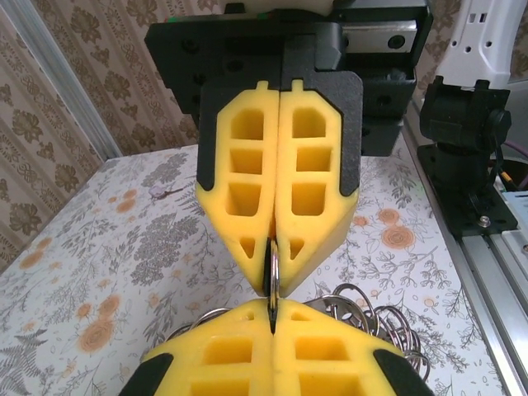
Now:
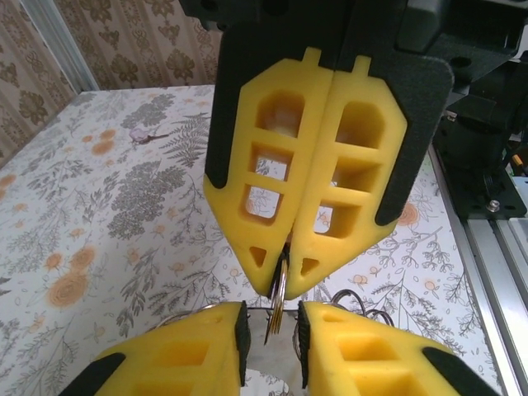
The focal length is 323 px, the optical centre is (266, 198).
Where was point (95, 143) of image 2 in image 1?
[119, 203]
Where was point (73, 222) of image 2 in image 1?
[101, 274]
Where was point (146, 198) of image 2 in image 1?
[164, 247]
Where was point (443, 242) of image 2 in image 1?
[439, 261]
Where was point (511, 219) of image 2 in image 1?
[503, 233]
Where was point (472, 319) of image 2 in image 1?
[472, 332]
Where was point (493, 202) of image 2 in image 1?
[483, 218]
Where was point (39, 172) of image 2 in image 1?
[71, 233]
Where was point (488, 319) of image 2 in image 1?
[489, 330]
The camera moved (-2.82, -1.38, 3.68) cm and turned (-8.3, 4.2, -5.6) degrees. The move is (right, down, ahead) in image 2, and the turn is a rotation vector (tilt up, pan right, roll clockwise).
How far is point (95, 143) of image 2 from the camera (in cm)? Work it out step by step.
In image 1: (119, 203)
Lens distortion: small
With the camera's turn undone = (119, 203) rotated by (8.3, -4.2, 5.6) degrees = (90, 139)
Disparity in x = 90 − 95 = -5 px, too small to triangulate
Estimated depth ≈ 57.7 cm
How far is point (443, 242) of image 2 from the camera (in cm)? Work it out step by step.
In image 1: (439, 261)
Lens distortion: small
With the camera's turn undone = (439, 261) rotated by (8.3, -4.2, 5.6) degrees = (402, 227)
Disparity in x = 402 − 443 = -41 px
Pixels from centre = 402 − 266 = 136 px
Depth = (focal length × move right − pixels from centre × move ahead) ÷ disparity = (323 × (-2.82) − 136 × 3.68) ÷ (-41) = (-910.86 − 500.48) ÷ (-41) = -1411.34 ÷ (-41) = 34.4 cm
